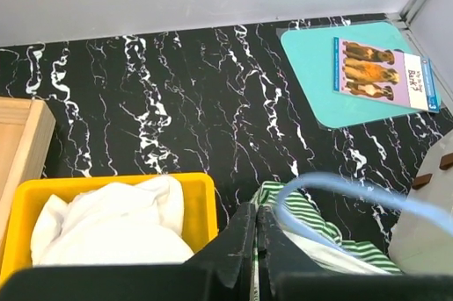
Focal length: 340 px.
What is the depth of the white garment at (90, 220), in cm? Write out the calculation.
True size ≈ 17.5 cm
Opposite edges: (37, 222), (182, 219)
Size in pixels = √((182 − 37)² + (222 − 219)²) = 145 px
Depth = focal length × true size / size in pixels = 340 × 17.5 / 145 = 41.0 cm
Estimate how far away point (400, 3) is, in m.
0.85
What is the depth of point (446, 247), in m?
0.43
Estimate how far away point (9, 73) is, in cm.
56.6
